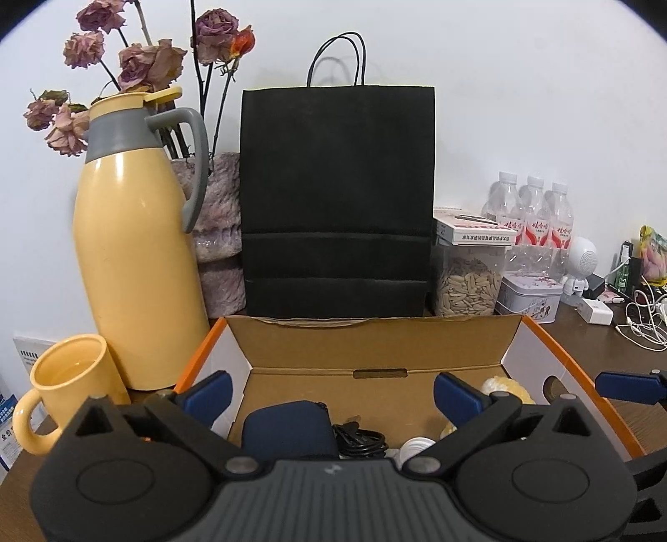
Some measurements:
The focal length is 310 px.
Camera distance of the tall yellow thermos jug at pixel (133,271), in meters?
0.247 m
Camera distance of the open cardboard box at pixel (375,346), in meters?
0.316 m
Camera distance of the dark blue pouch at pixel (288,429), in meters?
0.217 m
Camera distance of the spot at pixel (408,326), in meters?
0.305 m
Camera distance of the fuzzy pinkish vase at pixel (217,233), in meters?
0.391 m
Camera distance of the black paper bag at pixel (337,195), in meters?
0.380 m
